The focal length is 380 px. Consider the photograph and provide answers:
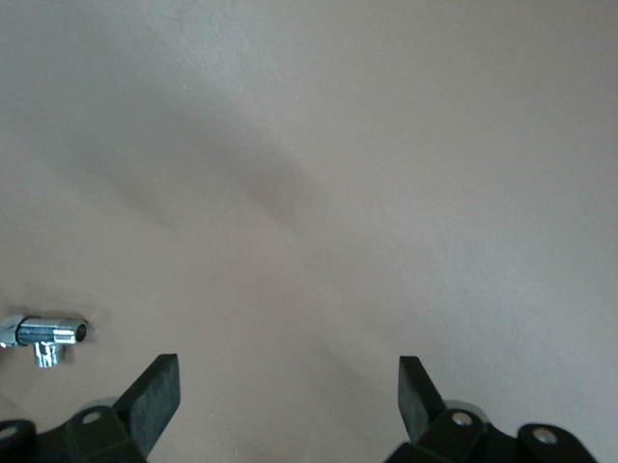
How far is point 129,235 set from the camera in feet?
0.953

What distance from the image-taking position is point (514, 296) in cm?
28.8

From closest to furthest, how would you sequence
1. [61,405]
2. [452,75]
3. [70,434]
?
[70,434] < [452,75] < [61,405]

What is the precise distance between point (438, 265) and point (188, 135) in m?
0.211

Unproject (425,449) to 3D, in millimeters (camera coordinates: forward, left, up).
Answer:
(89, -27, -51)

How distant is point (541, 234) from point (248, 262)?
22.2 cm

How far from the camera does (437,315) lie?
29.3 centimetres

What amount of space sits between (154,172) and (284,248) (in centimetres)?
11.4

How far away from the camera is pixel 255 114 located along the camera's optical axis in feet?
0.886

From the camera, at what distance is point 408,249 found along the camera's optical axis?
0.284 meters

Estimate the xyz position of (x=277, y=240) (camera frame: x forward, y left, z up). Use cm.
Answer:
(28.7, 2.6, -0.4)

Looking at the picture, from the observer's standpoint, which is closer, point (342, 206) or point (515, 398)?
point (342, 206)

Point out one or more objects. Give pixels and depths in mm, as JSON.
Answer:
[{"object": "small metal fitting", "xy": [44, 334], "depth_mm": 290}]

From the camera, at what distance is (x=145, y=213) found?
0.940 ft

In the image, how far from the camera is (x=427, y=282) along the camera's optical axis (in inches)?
11.36

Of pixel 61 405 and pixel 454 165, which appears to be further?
pixel 61 405

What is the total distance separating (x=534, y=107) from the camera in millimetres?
262

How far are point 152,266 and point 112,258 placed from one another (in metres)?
0.032
